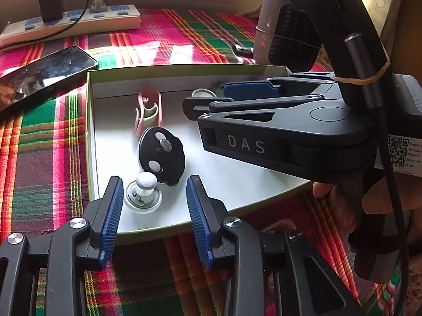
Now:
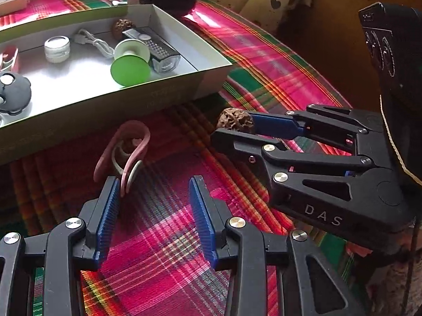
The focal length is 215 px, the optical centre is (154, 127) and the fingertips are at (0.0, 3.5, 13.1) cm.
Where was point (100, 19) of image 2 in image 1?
[239, 75]
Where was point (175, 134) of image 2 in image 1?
[306, 219]
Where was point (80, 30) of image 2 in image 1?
[221, 84]
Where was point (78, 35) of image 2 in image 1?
[218, 89]
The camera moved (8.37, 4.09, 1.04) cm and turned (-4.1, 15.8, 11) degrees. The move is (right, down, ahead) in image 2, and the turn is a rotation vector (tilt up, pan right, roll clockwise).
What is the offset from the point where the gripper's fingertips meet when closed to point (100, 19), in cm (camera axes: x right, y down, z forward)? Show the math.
Same point in image 1: (239, 75)
Lens distortion: too large to triangulate
Estimated depth ≈ 22.9 cm
Right of the camera ≈ -6.5 cm
Down from the camera ≈ -12.9 cm
Offset = (right, down, depth) − fingertips = (-6.5, -12.9, 22.9) − (0.0, 3.5, 13.1) = (-6.5, -16.4, 9.8) cm
If I closed now, would that point be between the fingertips? no
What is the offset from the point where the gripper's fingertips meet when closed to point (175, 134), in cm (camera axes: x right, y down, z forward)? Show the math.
Same point in image 1: (306, 219)
Lens distortion: too large to triangulate
Estimated depth ≈ 16.6 cm
Right of the camera = (x − centre x) × depth / focal length = (175 − 154) × 16.6 / 215 = 1.6 cm
Down from the camera = (y − centre y) × depth / focal length = (134 − 127) × 16.6 / 215 = 0.5 cm
Offset = (right, down, depth) − fingertips = (1.6, 0.5, 16.6) − (0.0, 3.5, 13.1) = (1.6, -3.0, 3.5) cm
If I closed now, would that point be between the fingertips? no
